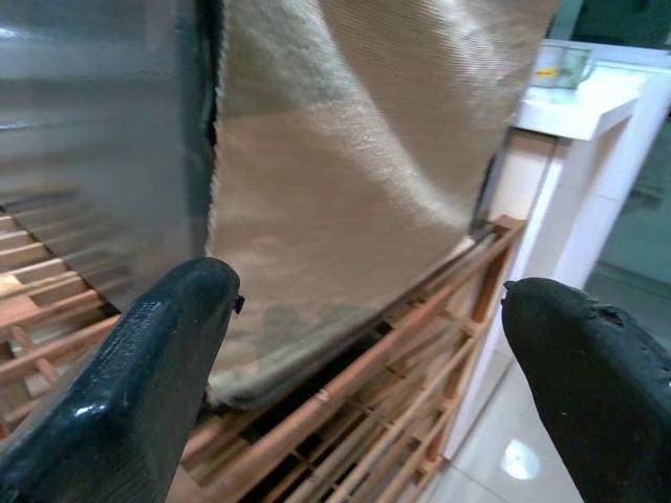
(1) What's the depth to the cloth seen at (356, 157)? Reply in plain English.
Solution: From where the picture was taken, the cloth seen at (356, 157) is about 23 centimetres away.
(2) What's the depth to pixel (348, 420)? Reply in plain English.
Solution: From where the picture was taken, pixel (348, 420) is about 52 centimetres away.
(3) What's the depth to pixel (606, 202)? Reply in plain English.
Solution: From where the picture was taken, pixel (606, 202) is about 98 centimetres away.
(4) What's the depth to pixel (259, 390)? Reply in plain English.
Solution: From where the picture was taken, pixel (259, 390) is about 25 centimetres away.
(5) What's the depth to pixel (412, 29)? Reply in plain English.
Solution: From where the picture was taken, pixel (412, 29) is about 22 centimetres away.
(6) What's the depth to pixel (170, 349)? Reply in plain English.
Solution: From where the picture was taken, pixel (170, 349) is about 7 centimetres away.
